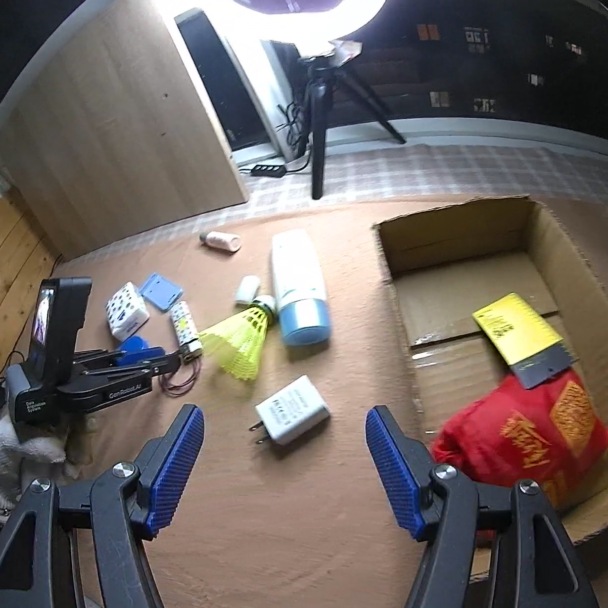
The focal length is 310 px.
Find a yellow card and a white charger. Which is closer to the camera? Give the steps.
Yellow card: pixel (519, 332), depth ≈ 17.6 cm
White charger: pixel (297, 408), depth ≈ 22.3 cm
Comparison: 17.6 < 22.3
Closer: yellow card
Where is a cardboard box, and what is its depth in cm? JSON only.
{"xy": [456, 258], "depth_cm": 25.2}
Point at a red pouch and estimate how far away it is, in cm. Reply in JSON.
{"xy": [519, 433], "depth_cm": 12.7}
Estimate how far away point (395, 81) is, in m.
0.341
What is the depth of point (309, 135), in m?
0.409
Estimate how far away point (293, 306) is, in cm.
26.4
